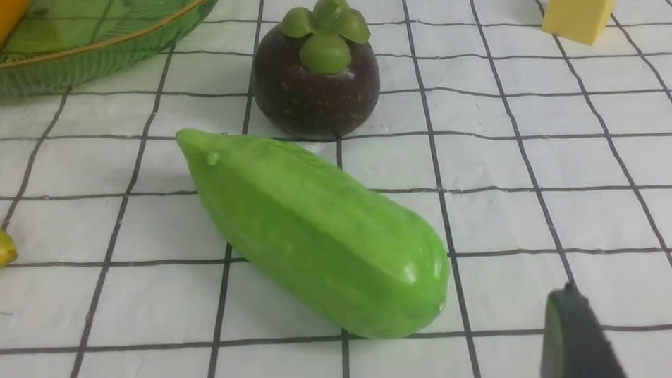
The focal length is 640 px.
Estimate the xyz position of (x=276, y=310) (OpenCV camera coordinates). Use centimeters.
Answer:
(-2.4, 4.9, 26.2)

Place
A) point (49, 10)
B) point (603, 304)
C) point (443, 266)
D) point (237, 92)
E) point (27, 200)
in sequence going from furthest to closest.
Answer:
point (49, 10) → point (237, 92) → point (27, 200) → point (603, 304) → point (443, 266)

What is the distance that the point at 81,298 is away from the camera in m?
0.268

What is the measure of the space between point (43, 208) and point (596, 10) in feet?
1.088

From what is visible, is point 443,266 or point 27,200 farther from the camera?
point 27,200

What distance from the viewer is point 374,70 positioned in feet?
1.071

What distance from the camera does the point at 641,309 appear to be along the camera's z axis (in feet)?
0.857

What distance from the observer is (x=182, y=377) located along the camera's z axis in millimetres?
241

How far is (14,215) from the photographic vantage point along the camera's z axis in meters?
0.301

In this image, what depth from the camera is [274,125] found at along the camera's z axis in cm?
34.9

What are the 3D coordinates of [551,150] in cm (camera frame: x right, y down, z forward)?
(11.5, -2.1, 33.4)

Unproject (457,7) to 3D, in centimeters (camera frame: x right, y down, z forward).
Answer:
(8.5, -12.7, 44.2)

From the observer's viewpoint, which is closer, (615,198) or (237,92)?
(615,198)

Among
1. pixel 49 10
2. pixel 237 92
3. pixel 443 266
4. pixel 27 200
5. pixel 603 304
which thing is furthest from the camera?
pixel 49 10

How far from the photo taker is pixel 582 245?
0.286 metres

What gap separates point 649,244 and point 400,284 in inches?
5.60

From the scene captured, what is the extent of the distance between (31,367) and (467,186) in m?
0.201

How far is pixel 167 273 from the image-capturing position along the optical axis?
0.276 m

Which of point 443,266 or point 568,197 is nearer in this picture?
point 443,266

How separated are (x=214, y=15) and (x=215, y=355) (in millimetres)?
257

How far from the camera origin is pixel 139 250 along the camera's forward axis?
0.934ft

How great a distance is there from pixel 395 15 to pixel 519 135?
14.0 centimetres

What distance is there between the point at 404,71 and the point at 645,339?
0.207m
